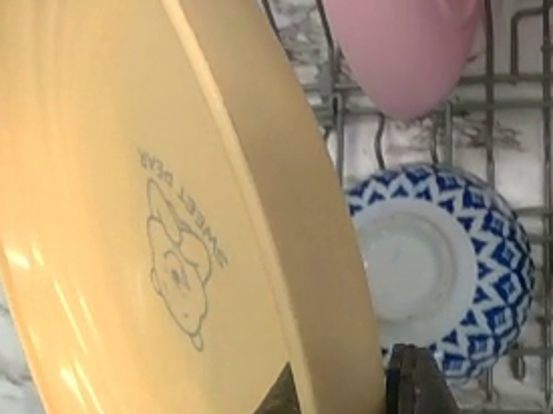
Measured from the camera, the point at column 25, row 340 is 0.27 metres away.
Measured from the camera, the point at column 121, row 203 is 0.22 metres away.
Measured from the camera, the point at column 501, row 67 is 0.41 metres away.
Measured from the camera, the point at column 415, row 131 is 0.42 metres away.
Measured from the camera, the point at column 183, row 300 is 0.20 metres away.
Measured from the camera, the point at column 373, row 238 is 0.35 metres away.
